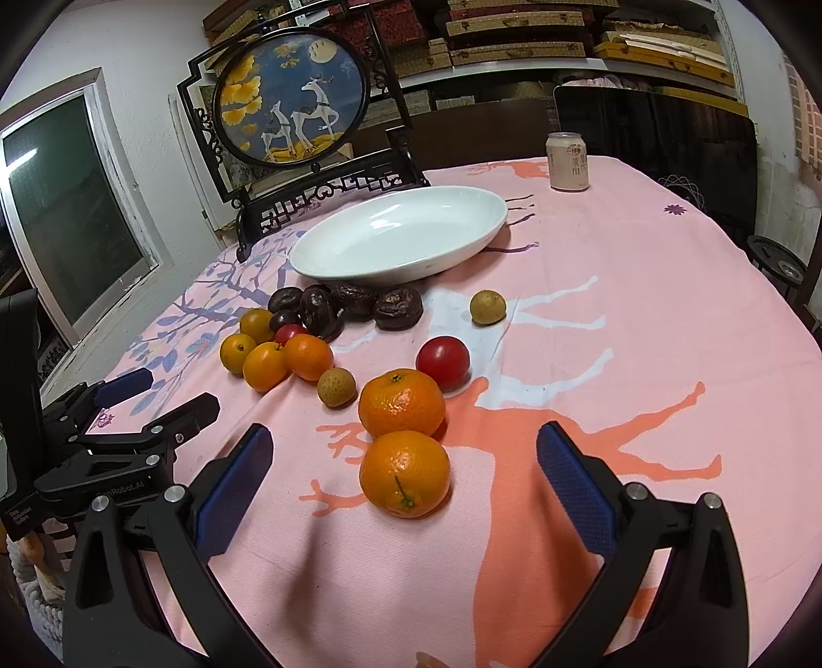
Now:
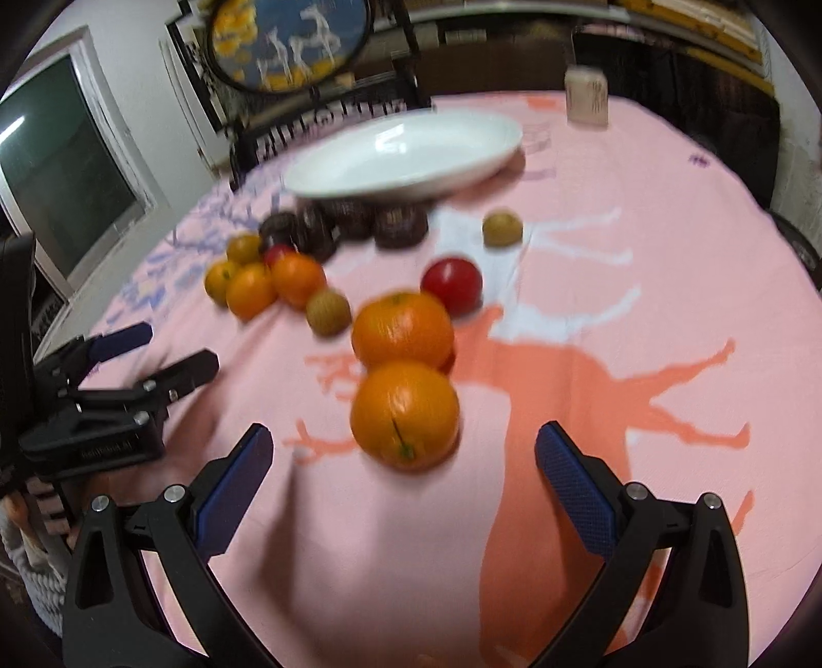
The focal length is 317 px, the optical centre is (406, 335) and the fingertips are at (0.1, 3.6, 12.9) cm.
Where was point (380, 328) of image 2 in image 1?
[382, 402]
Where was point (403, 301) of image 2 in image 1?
[401, 378]
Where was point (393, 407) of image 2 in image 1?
[395, 466]
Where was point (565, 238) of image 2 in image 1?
[544, 310]
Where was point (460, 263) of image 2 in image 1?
[449, 345]
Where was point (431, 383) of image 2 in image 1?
[426, 446]
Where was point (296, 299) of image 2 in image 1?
[306, 374]
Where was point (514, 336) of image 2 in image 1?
[498, 405]
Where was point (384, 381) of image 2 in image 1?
[387, 444]
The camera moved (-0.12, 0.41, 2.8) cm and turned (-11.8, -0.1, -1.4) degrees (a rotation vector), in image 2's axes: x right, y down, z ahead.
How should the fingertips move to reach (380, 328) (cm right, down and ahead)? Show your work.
Match in image 1: (382, 402)
Lens distortion: small
With the camera's turn undone = (382, 402) rotated by (11.8, 0.1, 1.4) degrees = (382, 335)
Disparity in y = 335 - 328 = 7 px, too small to triangulate
Depth ≈ 13.2 cm
Right of the camera = (x - centre x) · depth / focal length = (380 - 406) · 13.2 / 317 = -1.1 cm
Down from the camera = (y - centre y) · depth / focal length = (328 - 335) · 13.2 / 317 = -0.3 cm
Offset = (right, down, depth) - fingertips = (-1.1, -0.3, 13.2) - (0.1, 3.6, 12.9) = (-1.2, -3.9, 0.3) cm
If I closed now, would that point be between the fingertips? no
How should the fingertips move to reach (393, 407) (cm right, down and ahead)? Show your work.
Match in image 1: (395, 466)
Lens distortion: too large to triangulate
Depth ≈ 10.6 cm
Right of the camera = (x - centre x) · depth / focal length = (393 - 406) · 10.6 / 317 = -0.4 cm
Down from the camera = (y - centre y) · depth / focal length = (407 - 335) · 10.6 / 317 = 2.4 cm
Offset = (right, down, depth) - fingertips = (-0.4, 2.4, 10.6) - (0.1, 3.6, 12.9) = (-0.5, -1.2, -2.3) cm
If I closed now, would that point be between the fingertips? maybe
